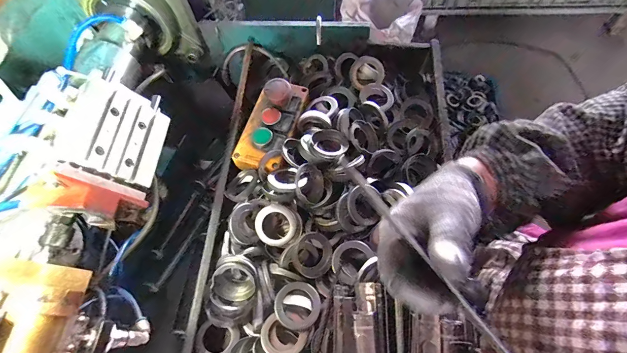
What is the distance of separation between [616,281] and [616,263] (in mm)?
11

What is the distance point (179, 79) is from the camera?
703mm

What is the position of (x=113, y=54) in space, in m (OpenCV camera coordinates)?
(-0.278, -0.169, 0.443)

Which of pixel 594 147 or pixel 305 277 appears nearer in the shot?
pixel 594 147

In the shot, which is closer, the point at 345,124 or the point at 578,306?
the point at 578,306

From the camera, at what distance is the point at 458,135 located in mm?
1071

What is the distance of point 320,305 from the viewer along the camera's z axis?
37.0cm

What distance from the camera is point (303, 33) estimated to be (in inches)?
21.53

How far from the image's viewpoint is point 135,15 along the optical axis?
0.493m

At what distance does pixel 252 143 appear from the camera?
0.457 meters

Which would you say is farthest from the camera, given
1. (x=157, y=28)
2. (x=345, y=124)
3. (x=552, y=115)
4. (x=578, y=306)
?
(x=157, y=28)

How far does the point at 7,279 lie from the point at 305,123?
35.7 cm

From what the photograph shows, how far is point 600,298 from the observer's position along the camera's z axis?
19.9cm

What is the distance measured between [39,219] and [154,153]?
13.2cm

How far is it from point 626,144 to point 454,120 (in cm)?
87.7

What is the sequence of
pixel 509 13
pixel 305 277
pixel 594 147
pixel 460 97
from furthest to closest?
pixel 509 13 → pixel 460 97 → pixel 305 277 → pixel 594 147

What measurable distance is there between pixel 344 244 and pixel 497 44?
1.527m

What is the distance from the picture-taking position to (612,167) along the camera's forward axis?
266 millimetres

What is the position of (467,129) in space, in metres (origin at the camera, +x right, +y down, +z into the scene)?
(0.519, -0.158, 1.073)

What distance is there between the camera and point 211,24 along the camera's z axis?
0.558m

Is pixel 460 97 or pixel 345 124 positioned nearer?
pixel 345 124

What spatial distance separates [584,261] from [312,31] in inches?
18.86

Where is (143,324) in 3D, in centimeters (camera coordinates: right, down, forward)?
(-17.2, 14.9, 32.2)
